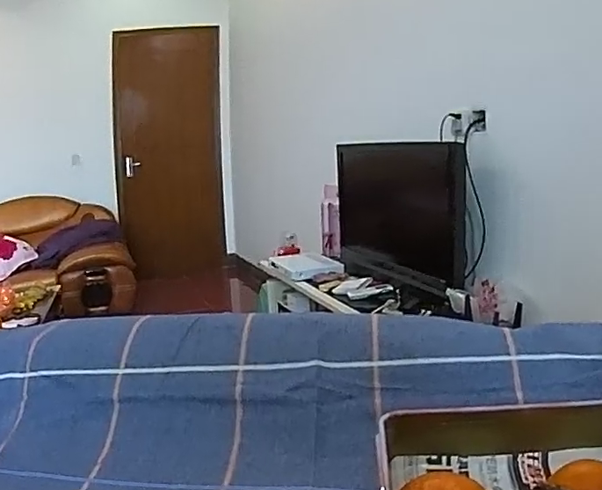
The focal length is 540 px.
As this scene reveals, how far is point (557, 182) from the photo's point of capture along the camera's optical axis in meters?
1.342

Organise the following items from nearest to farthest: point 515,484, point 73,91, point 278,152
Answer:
point 515,484 < point 278,152 < point 73,91

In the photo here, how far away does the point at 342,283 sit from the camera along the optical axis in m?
2.018

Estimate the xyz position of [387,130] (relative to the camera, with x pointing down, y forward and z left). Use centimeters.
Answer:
(-47.5, 216.1, -33.8)

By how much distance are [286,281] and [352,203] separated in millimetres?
417

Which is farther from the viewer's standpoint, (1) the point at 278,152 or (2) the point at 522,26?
(1) the point at 278,152

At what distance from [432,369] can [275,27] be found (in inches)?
131.28

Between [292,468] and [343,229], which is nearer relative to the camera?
[292,468]

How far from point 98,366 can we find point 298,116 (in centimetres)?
276.6

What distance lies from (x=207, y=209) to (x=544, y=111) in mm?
3408

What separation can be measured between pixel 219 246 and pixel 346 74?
2.399 metres

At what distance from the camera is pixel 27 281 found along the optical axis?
9.139 feet

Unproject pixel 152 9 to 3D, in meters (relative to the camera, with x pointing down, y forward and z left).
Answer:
(-2.003, 4.094, 1.267)

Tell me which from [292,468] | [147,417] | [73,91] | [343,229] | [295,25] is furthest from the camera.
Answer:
[73,91]

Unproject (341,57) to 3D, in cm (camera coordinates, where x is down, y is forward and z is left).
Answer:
(-91.1, 249.1, -16.8)

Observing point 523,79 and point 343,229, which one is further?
point 343,229

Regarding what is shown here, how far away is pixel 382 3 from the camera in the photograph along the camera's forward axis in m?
2.109

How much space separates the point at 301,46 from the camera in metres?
2.927

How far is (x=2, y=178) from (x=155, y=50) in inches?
61.31

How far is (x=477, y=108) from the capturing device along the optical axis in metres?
1.630

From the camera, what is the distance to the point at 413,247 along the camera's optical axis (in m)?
1.767

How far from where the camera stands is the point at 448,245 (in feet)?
5.211

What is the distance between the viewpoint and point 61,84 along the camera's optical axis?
3.885 metres
